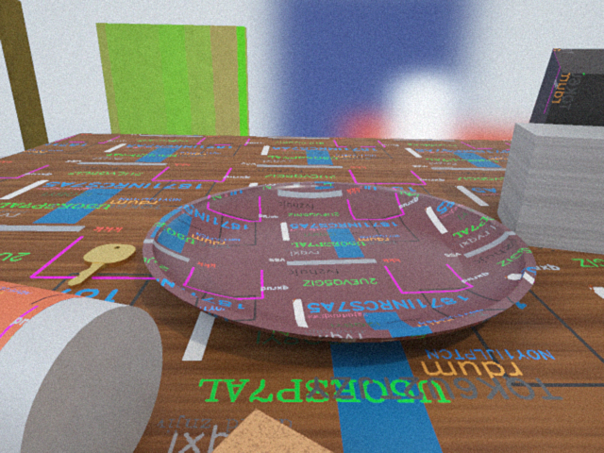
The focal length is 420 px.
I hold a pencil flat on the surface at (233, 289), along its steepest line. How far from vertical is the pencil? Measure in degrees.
90 deg

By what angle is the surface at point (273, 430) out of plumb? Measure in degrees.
90 deg

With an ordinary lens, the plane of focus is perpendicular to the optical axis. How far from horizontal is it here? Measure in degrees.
69 deg

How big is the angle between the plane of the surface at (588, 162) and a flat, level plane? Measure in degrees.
90 deg

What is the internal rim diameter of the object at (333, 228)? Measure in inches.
8.2 inches

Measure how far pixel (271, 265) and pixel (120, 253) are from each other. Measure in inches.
3.8 inches

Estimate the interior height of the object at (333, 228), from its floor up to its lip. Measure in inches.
0.6 inches

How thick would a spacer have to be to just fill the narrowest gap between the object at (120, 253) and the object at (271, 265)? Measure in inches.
0.9 inches

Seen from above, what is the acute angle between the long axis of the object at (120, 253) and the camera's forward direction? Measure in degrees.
6 deg

